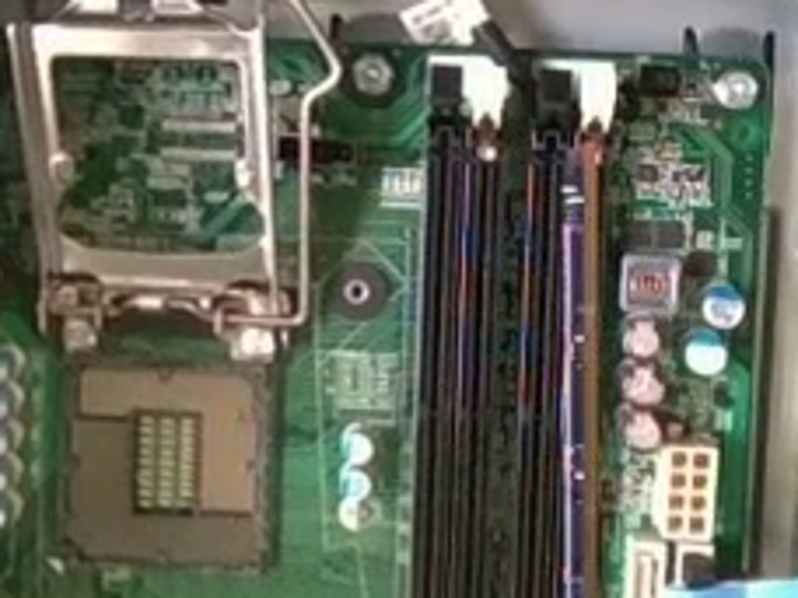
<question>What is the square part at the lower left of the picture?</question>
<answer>It is a processor socket.</answer>
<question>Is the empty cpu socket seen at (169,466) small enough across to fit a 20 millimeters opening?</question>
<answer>Nope.</answer>
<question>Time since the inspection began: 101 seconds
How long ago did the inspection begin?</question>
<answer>101 seconds</answer>
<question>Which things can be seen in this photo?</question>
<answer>A green circuit board with a processor socket, an open metal frame, long memory slots, round capacitors, screws and a white connector.</answer>
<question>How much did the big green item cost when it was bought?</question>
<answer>The photo can't tell us what the green board cost.</answer>
